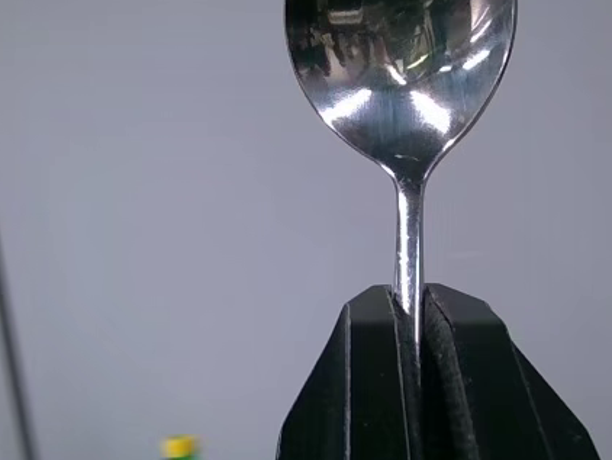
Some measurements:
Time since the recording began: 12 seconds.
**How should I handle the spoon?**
Keep a firm, steady grip on its handle so that it doesn't slip or twist.

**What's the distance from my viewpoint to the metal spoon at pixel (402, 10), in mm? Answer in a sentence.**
Along the camera's viewing axis, the metal spoon at pixel (402, 10) is 111 mm out.

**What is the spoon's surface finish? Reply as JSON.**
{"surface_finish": "shiny, reflective"}

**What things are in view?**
A shiny spoon held in black gripper fingers, a plain grey background, a blurry dark line at the left, and a blurry yellow and green object at the bottom.

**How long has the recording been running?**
The recording has been running for 12 seconds.

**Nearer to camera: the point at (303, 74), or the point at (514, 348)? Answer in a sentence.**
The nearer to the camera, of the point at (303, 74) and the point at (514, 348), is the point at (514, 348).

